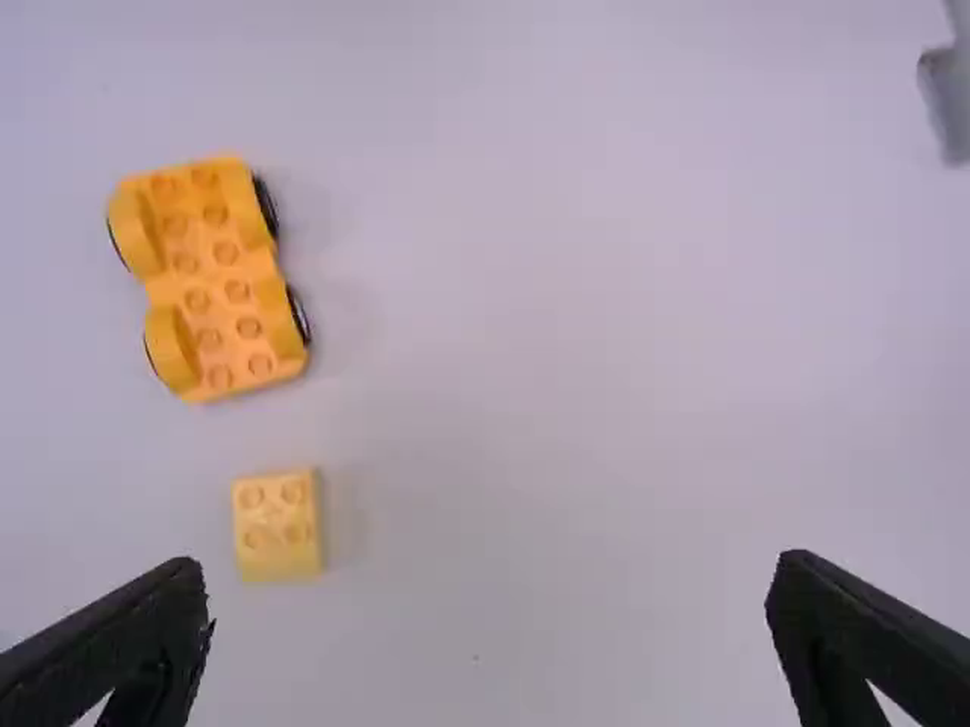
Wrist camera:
Query: The block at (278,526) is on the left or the right of the end effector?
Result: Left
Query: From the tips of the fingers, how far forward along the approach axis is the block at (278,526)?
Result: 11.6 centimetres
